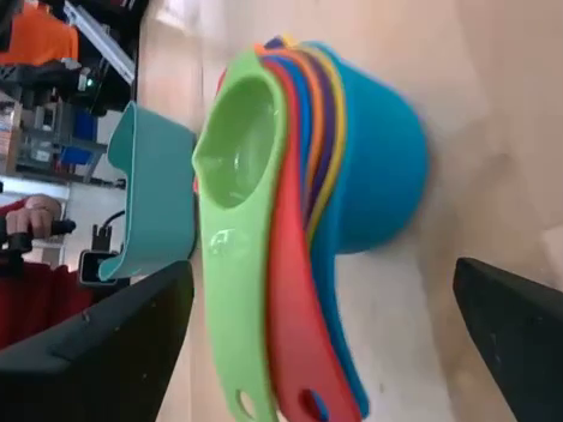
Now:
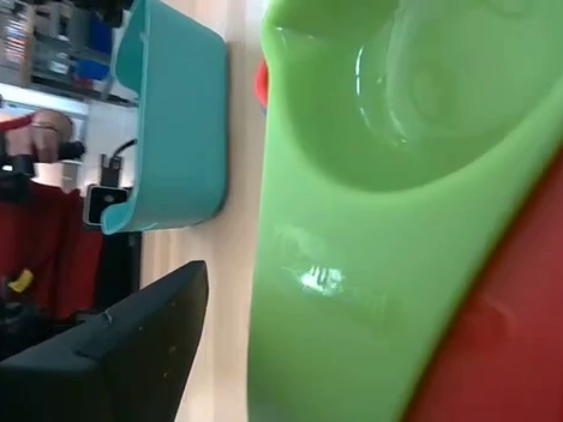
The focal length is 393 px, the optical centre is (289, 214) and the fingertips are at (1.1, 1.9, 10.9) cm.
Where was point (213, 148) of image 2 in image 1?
[185, 208]
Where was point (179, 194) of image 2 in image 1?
[160, 243]
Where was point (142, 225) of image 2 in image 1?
[130, 271]
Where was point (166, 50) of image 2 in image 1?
[149, 142]
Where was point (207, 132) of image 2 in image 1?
[180, 197]
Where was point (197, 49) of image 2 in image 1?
[171, 139]
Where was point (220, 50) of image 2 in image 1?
[189, 140]
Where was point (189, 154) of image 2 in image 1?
[167, 213]
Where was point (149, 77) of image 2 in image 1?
[136, 159]
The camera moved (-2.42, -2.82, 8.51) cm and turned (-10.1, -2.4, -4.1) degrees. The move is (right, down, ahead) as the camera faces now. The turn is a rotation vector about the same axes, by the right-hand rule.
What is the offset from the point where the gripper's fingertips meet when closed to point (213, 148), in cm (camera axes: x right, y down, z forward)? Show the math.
Match in image 1: (185, 208)
Lens distortion: small
Corrected for the turn = (185, 208) rotated by (10.1, 2.4, 4.1) degrees = (204, 131)
Shift in y = 131 - 148 = -17 px
Pixels from centre = 131 - 214 = -83 px
Depth = (focal length * move down - pixels from centre * move ahead) / shift = (393 * (-2.82) - (-83) * 8.51) / (-17) = (-1108.26 - (-706.33)) / (-17) = -401.93 / (-17) = 23.6 cm
Right of the camera = (x - centre x) * depth / focal length = (213 - 289) * 23.6 / 393 = -4.6 cm
Down from the camera = (y - centre y) * depth / focal length = (148 - 214) * 23.6 / 393 = -4.0 cm
Offset = (right, down, depth) - fingertips = (-4.6, -4.0, 23.6) - (1.1, 1.9, 10.9) = (-5.7, -5.9, 12.7) cm
Is that point where the fingertips would close? no
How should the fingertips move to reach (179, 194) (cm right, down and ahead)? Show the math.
Match in image 1: (160, 243)
Lens distortion: small
Corrected for the turn = (160, 243) rotated by (10.1, 2.4, 4.1) degrees = (178, 165)
Shift in y = 165 - 194 = -29 px
Pixels from centre = 165 - 214 = -49 px
Depth = (focal length * move down - pixels from centre * move ahead) / shift = (393 * (-2.82) - (-49) * 8.51) / (-29) = (-1108.26 - (-416.99)) / (-29) = -691.27 / (-29) = 23.8 cm
Right of the camera = (x - centre x) * depth / focal length = (179 - 289) * 23.8 / 393 = -6.7 cm
Down from the camera = (y - centre y) * depth / focal length = (194 - 214) * 23.8 / 393 = -1.2 cm
Offset = (right, down, depth) - fingertips = (-6.7, -1.2, 23.8) - (1.1, 1.9, 10.9) = (-7.8, -3.1, 12.9) cm
Is that point where the fingertips would close? no
